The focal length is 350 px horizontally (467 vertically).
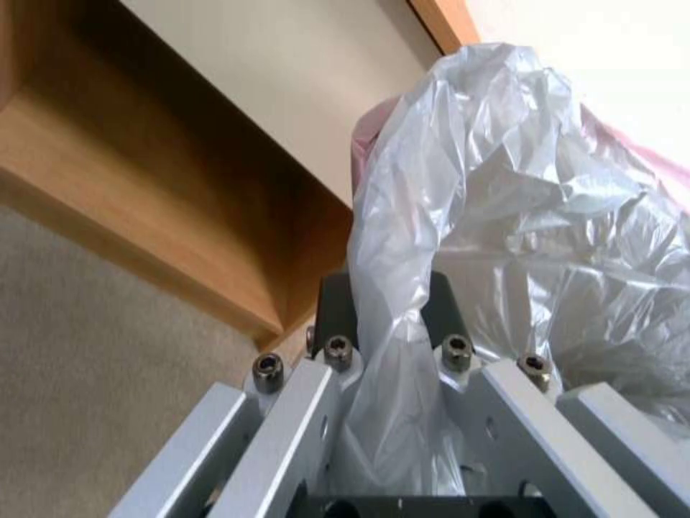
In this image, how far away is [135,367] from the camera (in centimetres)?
42.7

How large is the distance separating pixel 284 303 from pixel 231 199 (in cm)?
14.6

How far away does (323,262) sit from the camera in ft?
1.672

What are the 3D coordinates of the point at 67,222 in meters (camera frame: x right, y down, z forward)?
(-0.317, -0.030, 0.400)

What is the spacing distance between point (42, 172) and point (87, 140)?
61 mm

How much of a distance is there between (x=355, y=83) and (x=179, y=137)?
33.8 centimetres

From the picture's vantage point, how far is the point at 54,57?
42.1cm

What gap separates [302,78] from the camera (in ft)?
0.956

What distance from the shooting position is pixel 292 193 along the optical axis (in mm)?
662

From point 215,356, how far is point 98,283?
163mm

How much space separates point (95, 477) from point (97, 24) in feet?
1.443

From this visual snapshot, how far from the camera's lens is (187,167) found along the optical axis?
0.509 m

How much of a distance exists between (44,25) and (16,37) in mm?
60

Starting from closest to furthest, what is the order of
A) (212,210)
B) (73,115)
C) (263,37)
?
(263,37) < (73,115) < (212,210)

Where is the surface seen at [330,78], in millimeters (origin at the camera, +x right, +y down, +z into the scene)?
(-11, -111, 290)

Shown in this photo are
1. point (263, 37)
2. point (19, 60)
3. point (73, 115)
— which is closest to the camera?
point (263, 37)

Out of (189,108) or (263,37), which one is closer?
(263,37)

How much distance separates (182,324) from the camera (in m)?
0.488

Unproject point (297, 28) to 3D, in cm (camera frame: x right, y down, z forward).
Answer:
(-3.6, -13.1, 26.7)

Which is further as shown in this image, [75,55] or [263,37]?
[75,55]

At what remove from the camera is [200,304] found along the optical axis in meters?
0.503

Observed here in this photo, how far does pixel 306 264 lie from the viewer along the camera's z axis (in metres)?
0.548
